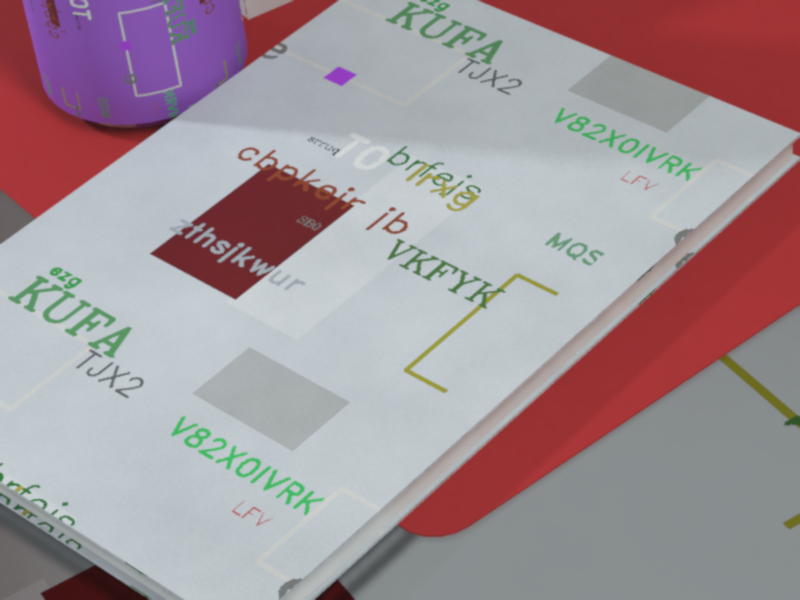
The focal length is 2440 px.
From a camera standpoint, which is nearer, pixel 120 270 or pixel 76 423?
pixel 76 423

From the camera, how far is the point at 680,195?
69.9 cm

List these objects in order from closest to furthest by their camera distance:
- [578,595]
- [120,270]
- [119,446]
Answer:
[578,595] < [119,446] < [120,270]

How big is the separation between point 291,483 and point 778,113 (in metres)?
0.208

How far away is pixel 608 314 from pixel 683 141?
0.239ft

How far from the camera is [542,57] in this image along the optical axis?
0.755 metres

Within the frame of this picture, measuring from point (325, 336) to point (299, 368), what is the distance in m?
0.014

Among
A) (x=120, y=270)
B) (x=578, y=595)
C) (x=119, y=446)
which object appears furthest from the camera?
(x=120, y=270)

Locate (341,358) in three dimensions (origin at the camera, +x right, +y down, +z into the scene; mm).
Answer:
(-16, 16, 661)

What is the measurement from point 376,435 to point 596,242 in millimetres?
94

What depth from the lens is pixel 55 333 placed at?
2.233 ft

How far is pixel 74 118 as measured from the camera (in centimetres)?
77.2

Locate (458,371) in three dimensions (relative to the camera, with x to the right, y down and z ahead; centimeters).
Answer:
(1.6, 1.9, 65.3)

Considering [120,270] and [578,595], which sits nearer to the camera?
[578,595]

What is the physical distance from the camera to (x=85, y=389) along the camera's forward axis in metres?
0.662

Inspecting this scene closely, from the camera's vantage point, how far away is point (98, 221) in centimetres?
71.6

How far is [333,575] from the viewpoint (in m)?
0.614

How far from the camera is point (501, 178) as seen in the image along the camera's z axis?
2.338ft

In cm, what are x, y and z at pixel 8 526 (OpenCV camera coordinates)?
(-10.3, 6.0, 64.1)

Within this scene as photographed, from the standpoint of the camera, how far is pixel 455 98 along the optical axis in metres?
0.744

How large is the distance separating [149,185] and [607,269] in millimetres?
143

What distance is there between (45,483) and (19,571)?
24 mm
